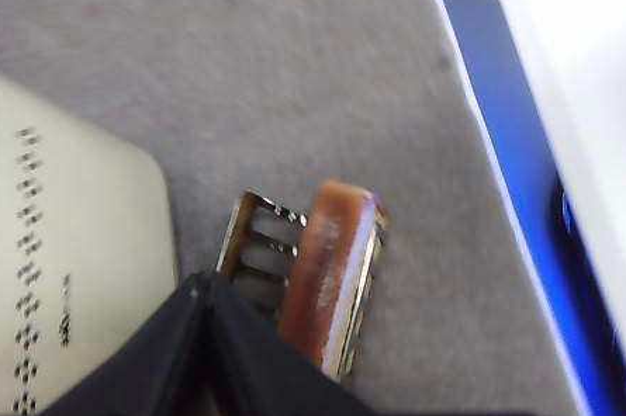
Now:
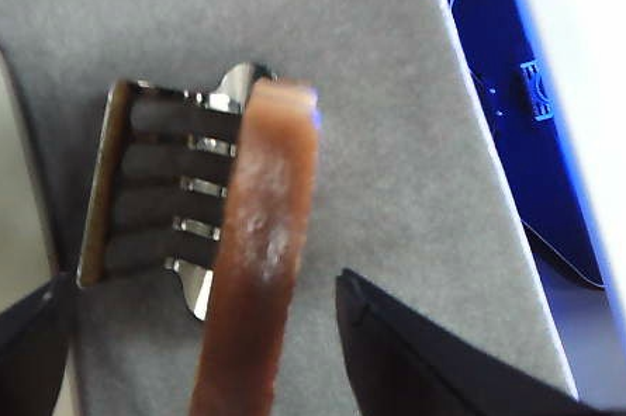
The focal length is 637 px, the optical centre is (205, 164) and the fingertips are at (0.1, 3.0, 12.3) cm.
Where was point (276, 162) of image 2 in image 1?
[335, 217]
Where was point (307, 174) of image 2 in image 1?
[354, 225]
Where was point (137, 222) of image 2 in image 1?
[249, 301]
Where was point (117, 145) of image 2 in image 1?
[240, 241]
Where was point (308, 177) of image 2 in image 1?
[355, 227]
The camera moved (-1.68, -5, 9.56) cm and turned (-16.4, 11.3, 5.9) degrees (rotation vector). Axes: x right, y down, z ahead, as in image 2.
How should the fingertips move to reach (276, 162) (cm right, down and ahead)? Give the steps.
Match in image 1: (335, 217)
Lens distortion: small
Without the rotation = (335, 217) rotated by (16.4, -11.3, -5.9) degrees = (203, 26)
Disparity in y = 26 - 162 = -136 px
Pixels from centre = 26 - 164 = -138 px
Depth = (focal length · move down - pixels from centre · move ahead) / disparity = (637 · (-5) - (-138) · 9.56) / (-136) = (-3185 - (-1319.28)) / (-136) = -1865.72 / (-136) = 13.7 cm
Right of the camera = (x - centre x) · depth / focal length = (276 - 205) · 13.7 / 637 = 1.5 cm
Down from the camera = (y - centre y) · depth / focal length = (162 - 164) · 13.7 / 637 = 0.0 cm
Offset = (right, down, depth) - fingertips = (1.5, 0.0, 13.7) - (0.1, 3.0, 12.3) = (1.4, -3.0, 1.4) cm
Would closing now pinch that exact spot? no
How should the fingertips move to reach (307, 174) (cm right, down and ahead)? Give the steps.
Match in image 1: (354, 225)
Lens distortion: small
Without the rotation = (354, 225) rotated by (16.4, -11.3, -5.9) degrees = (222, 32)
Disparity in y = 32 - 174 = -142 px
Pixels from centre = 32 - 164 = -132 px
Depth = (focal length · move down - pixels from centre · move ahead) / disparity = (637 · (-5) - (-132) · 9.56) / (-142) = (-3185 - (-1261.92)) / (-142) = -1923.08 / (-142) = 13.5 cm
Right of the camera = (x - centre x) · depth / focal length = (307 - 205) · 13.5 / 637 = 2.2 cm
Down from the camera = (y - centre y) · depth / focal length = (174 - 164) · 13.5 / 637 = 0.2 cm
Offset = (right, down, depth) - fingertips = (2.2, 0.2, 13.5) - (0.1, 3.0, 12.3) = (2.1, -2.8, 1.2) cm
Would closing now pinch that exact spot? no
